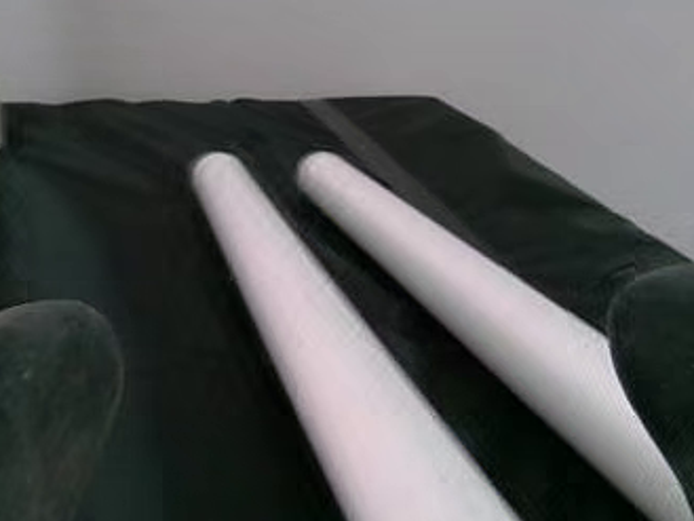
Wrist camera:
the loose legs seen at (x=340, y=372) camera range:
23 centimeters
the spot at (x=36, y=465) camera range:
7 centimeters
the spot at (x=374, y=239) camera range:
35 centimeters
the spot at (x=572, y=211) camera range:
44 centimeters
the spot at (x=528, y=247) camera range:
40 centimeters
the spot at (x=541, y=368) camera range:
25 centimeters
